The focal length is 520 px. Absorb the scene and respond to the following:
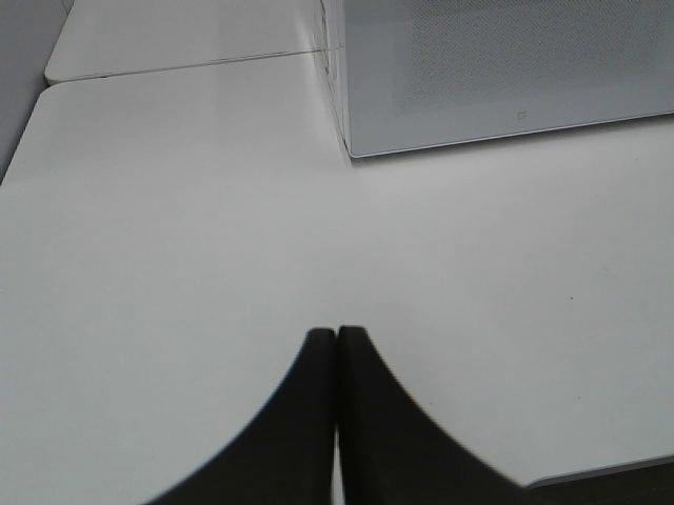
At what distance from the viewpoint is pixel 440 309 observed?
0.42 meters

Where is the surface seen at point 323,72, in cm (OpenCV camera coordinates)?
(-1.4, -20.1, 66.5)

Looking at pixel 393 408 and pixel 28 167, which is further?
pixel 28 167

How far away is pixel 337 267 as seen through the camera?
17.95 inches

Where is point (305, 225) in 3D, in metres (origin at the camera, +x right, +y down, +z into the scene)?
(-0.028, -0.004, 0.493)

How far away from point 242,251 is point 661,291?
13.86 inches

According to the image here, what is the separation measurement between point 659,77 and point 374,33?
296 millimetres

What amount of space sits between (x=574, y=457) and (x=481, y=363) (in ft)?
0.27

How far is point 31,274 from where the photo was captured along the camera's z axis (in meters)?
0.47

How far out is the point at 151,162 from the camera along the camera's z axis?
566 mm

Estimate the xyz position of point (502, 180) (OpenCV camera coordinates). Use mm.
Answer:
(166, -49, 515)

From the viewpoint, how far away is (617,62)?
48.6 centimetres

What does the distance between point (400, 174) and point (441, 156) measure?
0.05 m

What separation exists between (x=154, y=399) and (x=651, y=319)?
38.1 centimetres

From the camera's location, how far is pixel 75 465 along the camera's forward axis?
35.4 centimetres

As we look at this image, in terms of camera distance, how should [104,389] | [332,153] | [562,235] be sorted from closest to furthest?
1. [104,389]
2. [562,235]
3. [332,153]

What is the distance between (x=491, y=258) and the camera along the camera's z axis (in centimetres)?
45.3

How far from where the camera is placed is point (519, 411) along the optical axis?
0.36 m

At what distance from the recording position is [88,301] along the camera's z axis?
0.45 meters

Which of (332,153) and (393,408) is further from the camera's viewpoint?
(332,153)

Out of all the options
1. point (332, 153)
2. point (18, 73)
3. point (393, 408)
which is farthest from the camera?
point (18, 73)

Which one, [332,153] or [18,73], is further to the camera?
[18,73]

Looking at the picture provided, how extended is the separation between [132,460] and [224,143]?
0.34 metres
